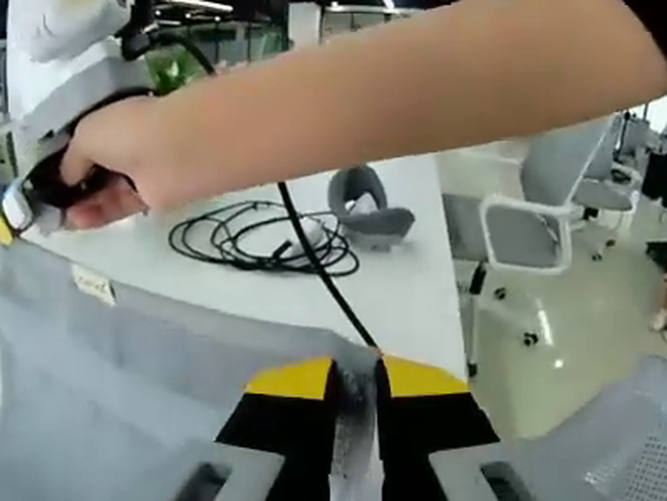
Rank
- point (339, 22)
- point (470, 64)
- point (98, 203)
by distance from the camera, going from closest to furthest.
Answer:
point (470, 64)
point (98, 203)
point (339, 22)

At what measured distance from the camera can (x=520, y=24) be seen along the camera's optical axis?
0.09 meters

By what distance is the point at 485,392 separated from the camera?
121.0cm

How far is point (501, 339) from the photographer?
57.31 inches

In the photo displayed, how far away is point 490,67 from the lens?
3.99 inches

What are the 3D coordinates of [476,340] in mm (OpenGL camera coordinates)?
(611, -412, -1437)

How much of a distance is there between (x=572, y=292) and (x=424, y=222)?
164.4cm

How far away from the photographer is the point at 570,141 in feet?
3.35

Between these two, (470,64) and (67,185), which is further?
(67,185)

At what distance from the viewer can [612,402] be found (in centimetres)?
15.8

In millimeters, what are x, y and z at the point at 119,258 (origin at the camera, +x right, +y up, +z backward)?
(-345, -25, -502)

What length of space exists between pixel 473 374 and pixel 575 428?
1241mm

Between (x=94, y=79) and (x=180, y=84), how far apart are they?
0.45 metres

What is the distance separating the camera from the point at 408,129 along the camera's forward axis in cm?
12.1

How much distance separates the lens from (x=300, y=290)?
46.8 centimetres

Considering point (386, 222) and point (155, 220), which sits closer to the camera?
point (386, 222)

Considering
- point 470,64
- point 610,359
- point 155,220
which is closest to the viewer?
point 470,64

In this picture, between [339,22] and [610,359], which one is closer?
[610,359]

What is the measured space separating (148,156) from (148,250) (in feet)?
1.50

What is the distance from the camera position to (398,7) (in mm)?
4587

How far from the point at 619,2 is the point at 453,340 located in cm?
36.8

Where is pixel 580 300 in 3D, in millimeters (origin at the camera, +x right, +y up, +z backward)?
(1377, -337, -1655)

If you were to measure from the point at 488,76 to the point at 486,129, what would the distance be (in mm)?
22
